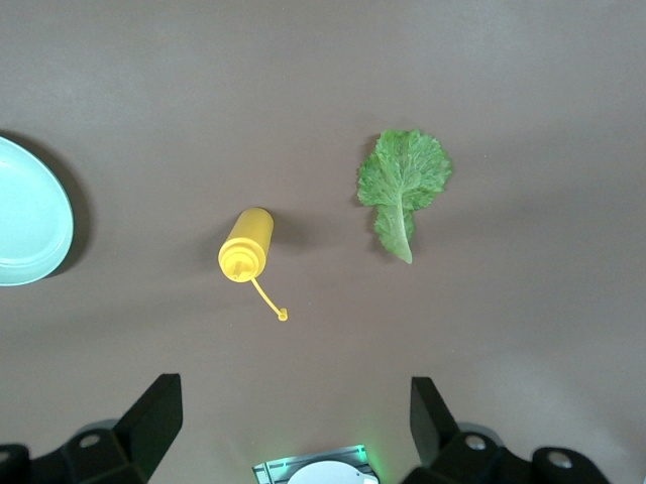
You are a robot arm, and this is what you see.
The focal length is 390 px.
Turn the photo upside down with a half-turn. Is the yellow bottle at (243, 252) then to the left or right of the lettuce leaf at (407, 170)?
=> right
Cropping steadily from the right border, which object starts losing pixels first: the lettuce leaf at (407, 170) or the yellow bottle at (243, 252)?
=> the lettuce leaf
